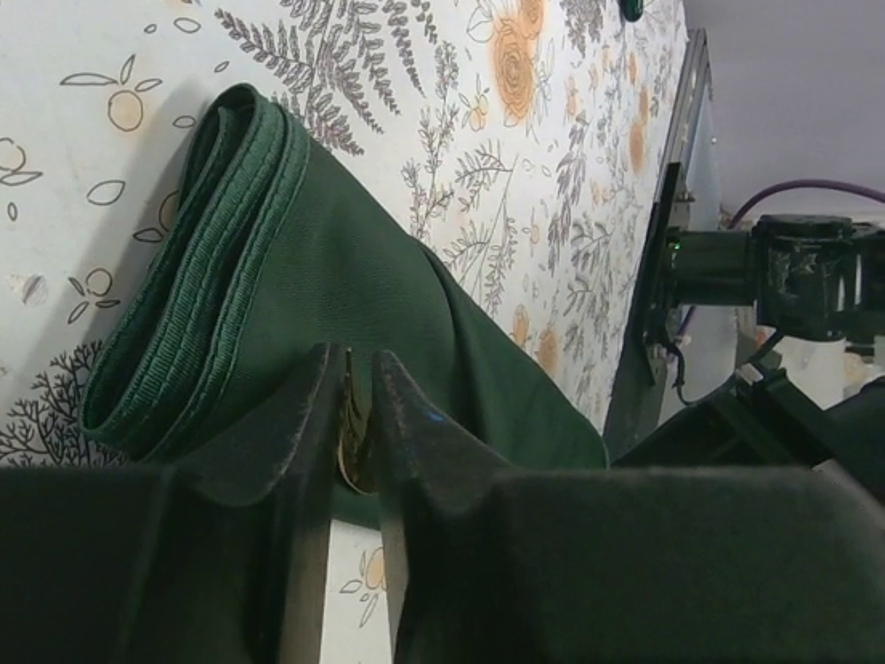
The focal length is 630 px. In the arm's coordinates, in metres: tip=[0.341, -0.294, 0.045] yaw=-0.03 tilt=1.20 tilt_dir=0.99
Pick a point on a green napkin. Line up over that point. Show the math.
Green napkin: pixel (281, 259)
Going straight down, the gripper lands at: (277, 356)
Error right in the picture: about -0.019 m
Error up in the picture: about 0.023 m
Picture right, in the arm's axes = (cos(yaw), sin(yaw)) = (cos(-0.03), sin(-0.03)) = (1.000, -0.030)
Picture up, in the arm's axes = (-sin(yaw), cos(yaw)) = (0.030, 1.000)
Move = error right * picture right + error up * picture up = -0.019 * (1.000, -0.030) + 0.023 * (0.030, 1.000) = (-0.018, 0.024) m
New position = tip + move = (0.341, -0.294) + (-0.018, 0.024) = (0.323, -0.270) m
Length of the move = sqrt((-0.018)^2 + 0.024^2) = 0.030 m
Lined up before moving (within 0.02 m)? 0.030 >= 0.02, so no
